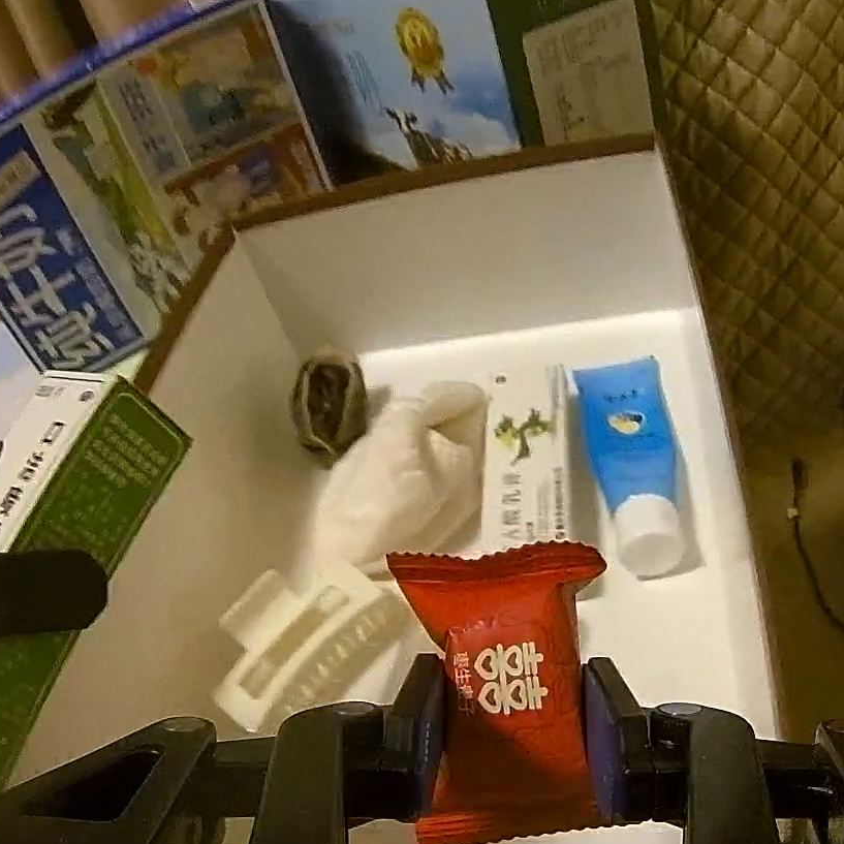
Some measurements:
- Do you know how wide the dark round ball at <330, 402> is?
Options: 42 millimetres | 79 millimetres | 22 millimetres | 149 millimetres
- 42 millimetres
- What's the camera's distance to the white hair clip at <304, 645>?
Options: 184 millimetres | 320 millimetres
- 320 millimetres
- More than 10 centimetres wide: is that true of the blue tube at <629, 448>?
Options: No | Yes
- No
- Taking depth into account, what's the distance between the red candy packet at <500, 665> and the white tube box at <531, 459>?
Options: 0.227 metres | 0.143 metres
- 0.227 metres
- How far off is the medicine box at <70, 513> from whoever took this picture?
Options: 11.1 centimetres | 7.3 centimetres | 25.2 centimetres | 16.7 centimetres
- 16.7 centimetres
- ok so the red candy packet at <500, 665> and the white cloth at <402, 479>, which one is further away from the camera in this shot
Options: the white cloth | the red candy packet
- the white cloth
